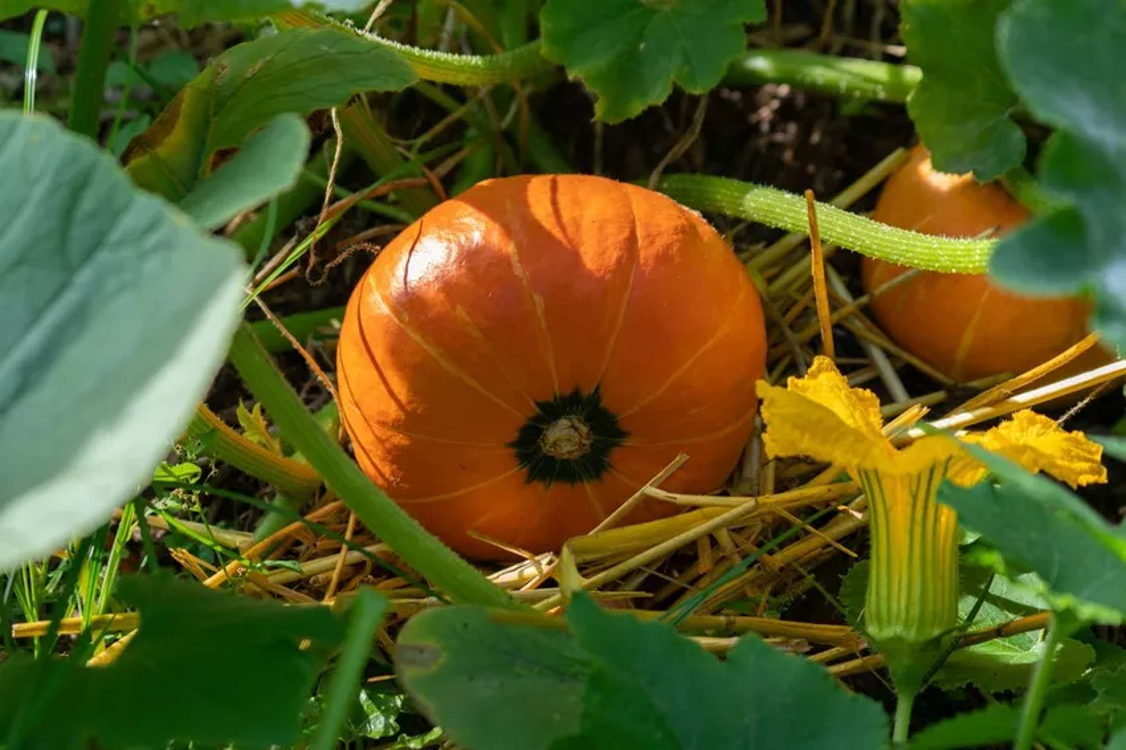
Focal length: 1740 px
**Determine whether the green leaf @ (257, 100) is located at a distance greater than 200 centimetres from the camera. Reply YES or NO.**
NO

**Determine whether the spot at pixel (375, 327) is located at a distance greater than 40 centimetres from the camera. Reply YES or NO.**
YES

**Determine whether the spot at pixel (70, 321) is located at a distance greater than 130 centimetres from the camera. Reply YES or NO.**
NO

**Determine whether the spot at pixel (644, 74) is located at a distance greater than 200 centimetres from the camera. Reply YES or NO.**
NO

